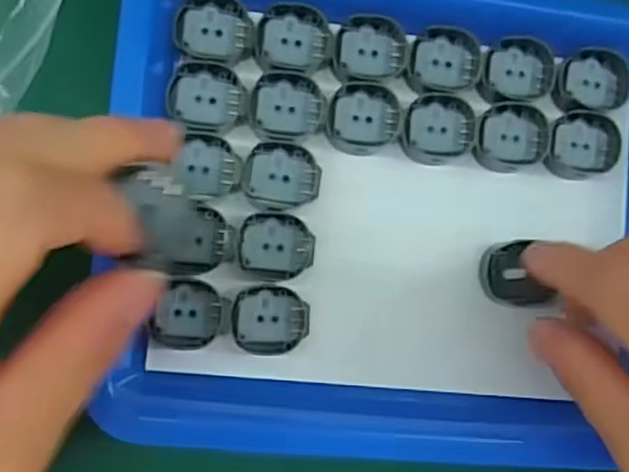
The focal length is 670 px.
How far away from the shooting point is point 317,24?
0.253 m

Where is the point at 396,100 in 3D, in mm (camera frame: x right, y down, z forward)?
(31, -52, 256)

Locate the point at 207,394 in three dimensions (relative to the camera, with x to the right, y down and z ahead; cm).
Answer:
(-3.9, 5.8, 24.8)

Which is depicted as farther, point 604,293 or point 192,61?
point 192,61

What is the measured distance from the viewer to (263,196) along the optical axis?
0.247m

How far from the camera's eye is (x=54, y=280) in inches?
6.76

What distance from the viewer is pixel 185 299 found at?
0.788 ft

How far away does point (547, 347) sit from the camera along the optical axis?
0.237 metres

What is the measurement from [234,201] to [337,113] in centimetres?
5.1

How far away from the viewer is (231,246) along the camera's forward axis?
24.3 cm

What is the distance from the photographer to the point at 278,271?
0.245 metres

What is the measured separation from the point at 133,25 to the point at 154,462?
18.8cm

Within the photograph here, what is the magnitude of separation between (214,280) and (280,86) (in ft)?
0.248

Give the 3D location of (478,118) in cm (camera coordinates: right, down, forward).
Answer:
(6.3, -4.5, 26.0)

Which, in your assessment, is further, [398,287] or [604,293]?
[398,287]

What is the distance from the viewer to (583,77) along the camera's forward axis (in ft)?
0.881

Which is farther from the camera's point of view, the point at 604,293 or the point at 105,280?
the point at 604,293

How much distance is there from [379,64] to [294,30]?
0.035 m

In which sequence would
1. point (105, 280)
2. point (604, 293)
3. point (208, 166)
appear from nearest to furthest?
point (105, 280) < point (604, 293) < point (208, 166)

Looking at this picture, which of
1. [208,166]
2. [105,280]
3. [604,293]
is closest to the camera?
[105,280]

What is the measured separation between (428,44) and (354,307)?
0.105m

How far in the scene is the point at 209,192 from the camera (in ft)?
0.799
